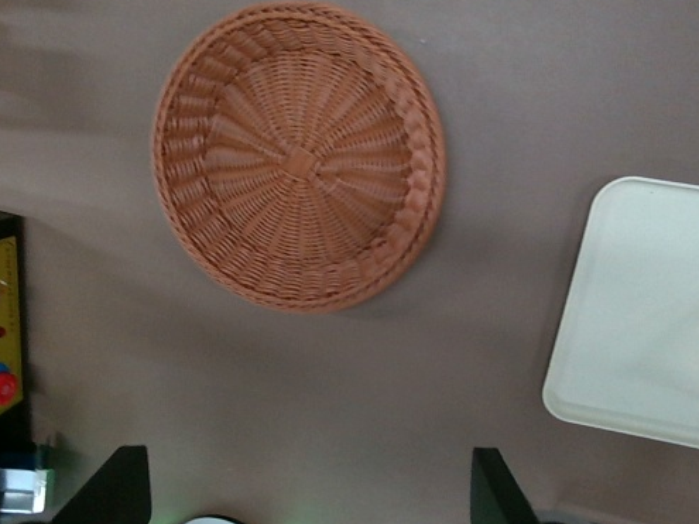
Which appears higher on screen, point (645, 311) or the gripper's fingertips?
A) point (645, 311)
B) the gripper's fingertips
A
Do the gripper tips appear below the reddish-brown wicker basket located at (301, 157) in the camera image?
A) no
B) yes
B
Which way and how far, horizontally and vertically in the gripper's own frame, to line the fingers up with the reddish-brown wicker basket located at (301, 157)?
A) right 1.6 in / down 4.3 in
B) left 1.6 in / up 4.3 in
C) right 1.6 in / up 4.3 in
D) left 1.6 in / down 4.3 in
B
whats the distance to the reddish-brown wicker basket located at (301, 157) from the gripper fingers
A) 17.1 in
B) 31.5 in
A
